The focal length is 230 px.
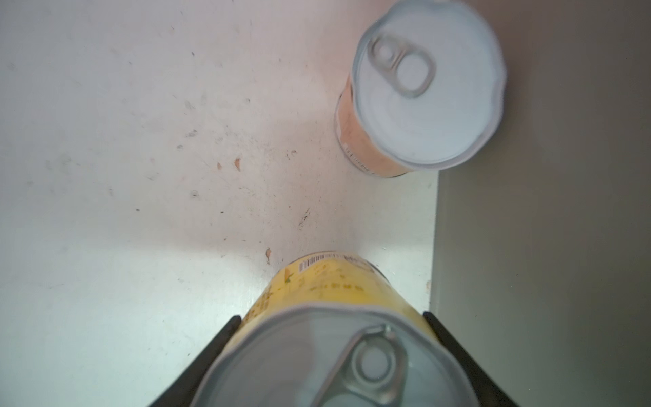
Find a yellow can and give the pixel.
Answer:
(335, 296)

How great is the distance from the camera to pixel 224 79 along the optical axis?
15.6cm

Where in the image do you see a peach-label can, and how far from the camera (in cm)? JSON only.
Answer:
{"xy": [422, 88], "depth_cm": 10.7}

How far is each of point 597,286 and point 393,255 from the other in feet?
0.334

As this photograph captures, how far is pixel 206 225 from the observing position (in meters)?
0.158

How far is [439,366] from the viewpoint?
0.212 feet

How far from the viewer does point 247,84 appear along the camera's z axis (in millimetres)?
157

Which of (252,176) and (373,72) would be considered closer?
(373,72)

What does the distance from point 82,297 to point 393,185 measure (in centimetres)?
22.5

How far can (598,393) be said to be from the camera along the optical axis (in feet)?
0.263

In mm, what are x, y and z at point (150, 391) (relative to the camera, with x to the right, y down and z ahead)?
(-124, 125, 159)

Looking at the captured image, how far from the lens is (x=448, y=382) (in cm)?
6.5

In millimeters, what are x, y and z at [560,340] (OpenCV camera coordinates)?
(94, 53, 92)

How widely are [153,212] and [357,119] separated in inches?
5.80

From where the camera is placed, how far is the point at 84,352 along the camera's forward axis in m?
0.154

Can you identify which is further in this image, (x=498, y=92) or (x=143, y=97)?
(x=143, y=97)

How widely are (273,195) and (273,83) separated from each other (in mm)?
73

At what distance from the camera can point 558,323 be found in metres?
0.093
